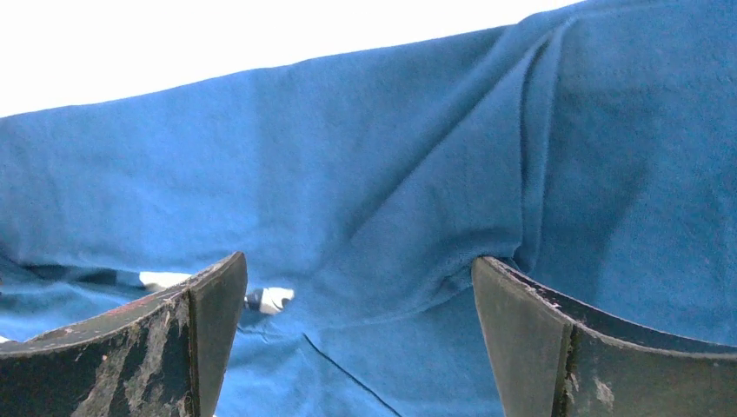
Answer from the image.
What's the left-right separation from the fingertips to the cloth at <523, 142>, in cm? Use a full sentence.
The left/right gap between the gripper fingers and the cloth at <523, 142> measures 6.0 centimetres right.
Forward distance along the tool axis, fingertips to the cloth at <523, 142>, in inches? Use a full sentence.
The axial distance from the jaws to the cloth at <523, 142> is 1.0 inches.
